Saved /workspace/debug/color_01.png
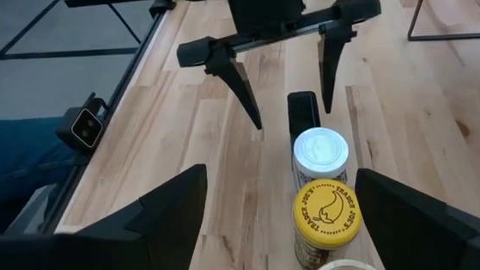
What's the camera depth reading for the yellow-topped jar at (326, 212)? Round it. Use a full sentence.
The camera's distance to the yellow-topped jar at (326, 212) comes out to 0.19 metres.

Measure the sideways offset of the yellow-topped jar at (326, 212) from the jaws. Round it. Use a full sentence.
The sideways correction needed to align the end effector with the yellow-topped jar at (326, 212) is 0.04 metres to the right.

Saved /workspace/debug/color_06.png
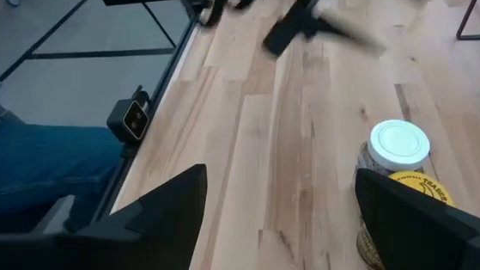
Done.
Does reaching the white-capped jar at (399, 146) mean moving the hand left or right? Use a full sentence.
The white-capped jar at (399, 146) is positioned to the gripper's right.

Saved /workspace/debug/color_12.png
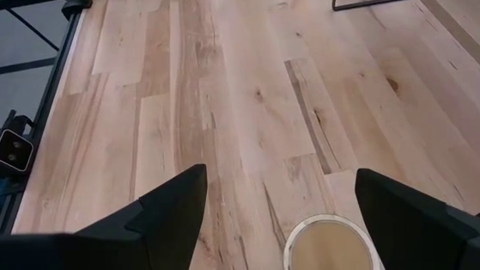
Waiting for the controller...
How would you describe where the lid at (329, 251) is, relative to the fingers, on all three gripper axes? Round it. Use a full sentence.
Relative to the gripper's fingertips, the lid at (329, 251) is positioned 0.04 metres to the right, 0.08 metres down and 0.04 metres forward.

